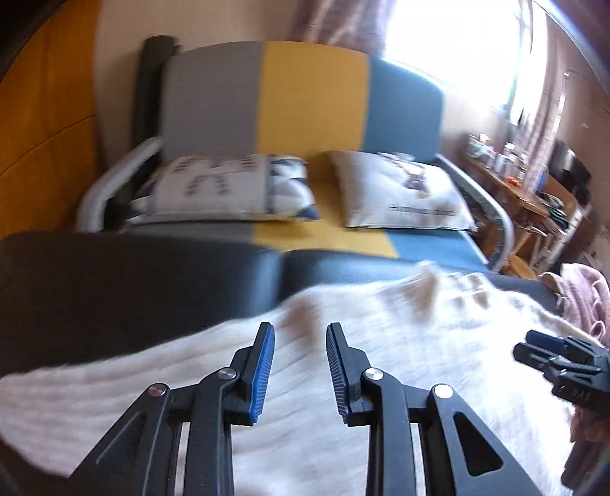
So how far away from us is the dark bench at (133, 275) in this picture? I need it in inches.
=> The depth is 8.9 inches.
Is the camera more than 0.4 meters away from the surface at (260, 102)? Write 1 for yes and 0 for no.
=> 1
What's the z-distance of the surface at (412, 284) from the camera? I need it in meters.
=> Roughly 0.226 meters from the viewpoint.
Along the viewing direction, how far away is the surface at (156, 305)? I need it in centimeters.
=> Looks like 20.2 centimeters.
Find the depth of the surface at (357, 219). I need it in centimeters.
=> 64.3 centimeters.
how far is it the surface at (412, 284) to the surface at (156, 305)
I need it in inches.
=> I'd say 10.4 inches.
